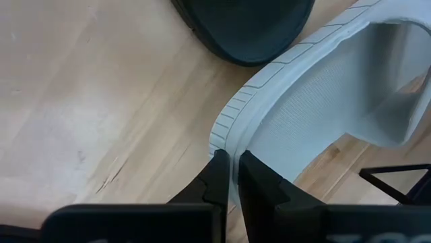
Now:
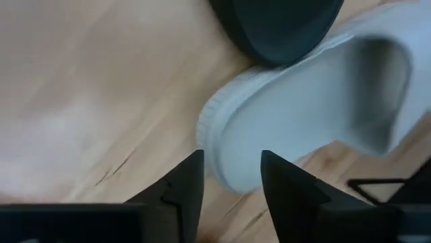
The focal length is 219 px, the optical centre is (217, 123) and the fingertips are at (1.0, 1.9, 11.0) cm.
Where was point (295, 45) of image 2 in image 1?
[268, 44]
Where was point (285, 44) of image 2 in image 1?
[257, 44]
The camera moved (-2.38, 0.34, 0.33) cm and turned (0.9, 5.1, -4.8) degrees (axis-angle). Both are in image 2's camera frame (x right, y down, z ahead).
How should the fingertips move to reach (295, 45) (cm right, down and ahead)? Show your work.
Match in image 1: (268, 44)
Lens distortion: small
With the camera's turn undone = (268, 44) rotated by (-0.9, -5.1, 4.8) degrees = (254, 53)
Shift in x = 254 - 295 = -41 px
Pixels from centre = 254 - 217 = 37 px
Depth = (focal length · move right - pixels from centre · move ahead) / shift = (219 · (-2.38) - 37 · 0.33) / (-41) = (-521.22 - 12.21) / (-41) = -533.43 / (-41) = 13.0 cm
Right of the camera = (x - centre x) · depth / focal length = (295 - 217) · 13.0 / 219 = 4.6 cm
Down from the camera = (y - centre y) · depth / focal length = (45 - 123) · 13.0 / 219 = -4.6 cm
From the fingertips = (right, down, depth) - fingertips = (4.6, -4.6, 13.0) - (1.0, 1.9, 11.0) = (3.6, -6.5, 2.0) cm
Between the fingers? no
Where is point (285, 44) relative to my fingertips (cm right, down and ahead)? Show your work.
Match in image 1: (257, 44)
Lens distortion: small
With the camera's turn undone = (257, 44) rotated by (-0.9, -5.1, 4.8) degrees = (243, 52)
Shift in x = 243 - 285 = -42 px
Pixels from centre = 243 - 217 = 26 px
Depth = (focal length · move right - pixels from centre · move ahead) / shift = (219 · (-2.38) - 26 · 0.33) / (-42) = (-521.22 - 8.58) / (-42) = -529.8 / (-42) = 12.6 cm
Right of the camera = (x - centre x) · depth / focal length = (285 - 217) · 12.6 / 219 = 3.9 cm
Down from the camera = (y - centre y) · depth / focal length = (44 - 123) · 12.6 / 219 = -4.5 cm
From the fingertips = (right, down, depth) - fingertips = (3.9, -4.5, 12.6) - (1.0, 1.9, 11.0) = (2.9, -6.4, 1.6) cm
Between the fingers? no
